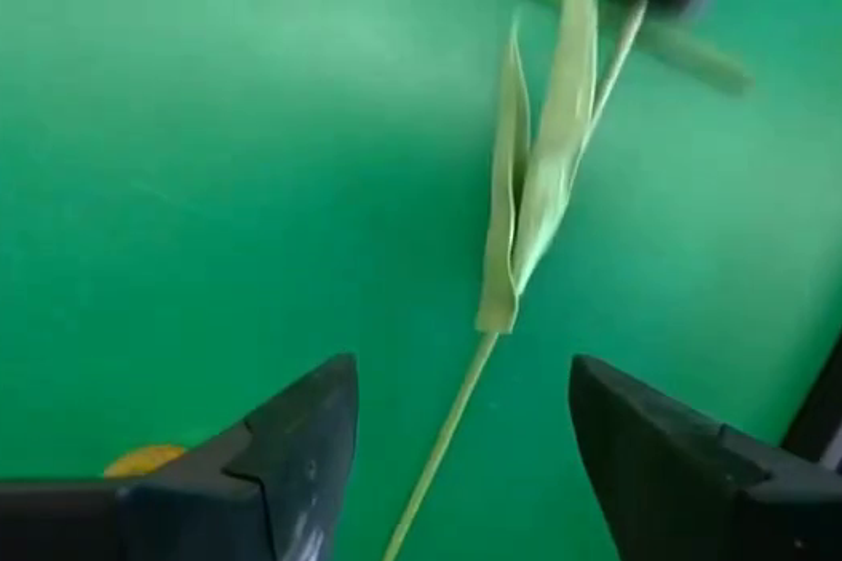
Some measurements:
the flower at (534,176) left/right of gripper = Right.
end effector approach distance the flower at (534,176) = 8.9 centimetres.
the flower at (534,176) offset above or below gripper aim (wrist camera) = 3.0 centimetres up.
